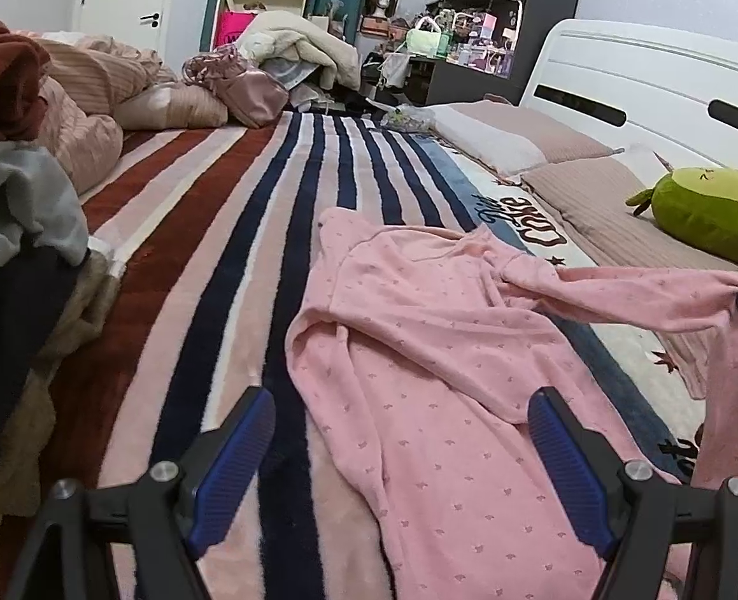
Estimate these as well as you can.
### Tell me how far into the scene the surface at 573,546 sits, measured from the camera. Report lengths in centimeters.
I'd say 18.7 centimeters.

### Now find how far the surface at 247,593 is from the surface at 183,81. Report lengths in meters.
Approximately 1.104 meters.

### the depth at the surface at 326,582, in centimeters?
Roughly 16.7 centimeters from the viewpoint.

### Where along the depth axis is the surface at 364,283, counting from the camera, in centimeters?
Estimated at 38.8 centimeters.

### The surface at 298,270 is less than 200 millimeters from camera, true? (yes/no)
no

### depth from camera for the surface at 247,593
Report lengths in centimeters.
Depth: 15.2 centimeters.

